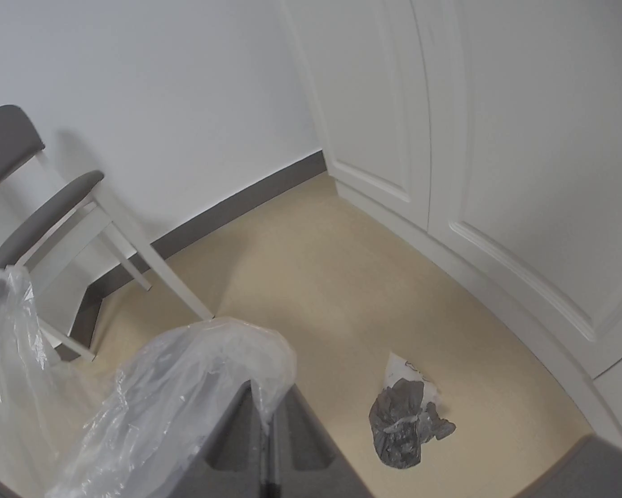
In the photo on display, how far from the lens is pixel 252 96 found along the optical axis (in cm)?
68.8

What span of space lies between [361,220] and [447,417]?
525 mm

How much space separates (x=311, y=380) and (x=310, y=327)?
0.370 feet

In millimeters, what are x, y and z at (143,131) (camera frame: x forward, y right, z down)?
(570, -516, -389)

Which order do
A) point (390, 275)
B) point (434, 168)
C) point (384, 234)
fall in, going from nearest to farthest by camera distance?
point (434, 168) → point (390, 275) → point (384, 234)

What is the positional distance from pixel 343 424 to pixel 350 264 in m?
0.355

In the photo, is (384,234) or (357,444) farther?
(384,234)

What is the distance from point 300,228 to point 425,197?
1.322ft

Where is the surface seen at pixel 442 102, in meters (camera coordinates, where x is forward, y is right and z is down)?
(0.282, 0.191, -0.203)

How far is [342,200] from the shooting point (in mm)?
791

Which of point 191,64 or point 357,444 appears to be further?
point 191,64

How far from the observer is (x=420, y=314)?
0.441 m

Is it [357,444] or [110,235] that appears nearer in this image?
[357,444]

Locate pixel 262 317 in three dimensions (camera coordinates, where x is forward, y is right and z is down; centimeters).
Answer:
(52.4, -11.2, 16.1)

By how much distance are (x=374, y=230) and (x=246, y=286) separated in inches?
15.14

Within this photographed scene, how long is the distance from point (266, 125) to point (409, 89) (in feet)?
1.896

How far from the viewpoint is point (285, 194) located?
0.923 meters

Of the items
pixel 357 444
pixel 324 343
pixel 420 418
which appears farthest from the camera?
pixel 324 343

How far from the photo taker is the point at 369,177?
0.566 m

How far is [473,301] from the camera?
0.426 m

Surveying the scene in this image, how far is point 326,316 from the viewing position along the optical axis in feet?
1.606

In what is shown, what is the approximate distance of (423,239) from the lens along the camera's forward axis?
1.673 feet

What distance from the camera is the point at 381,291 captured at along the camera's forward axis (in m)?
0.503
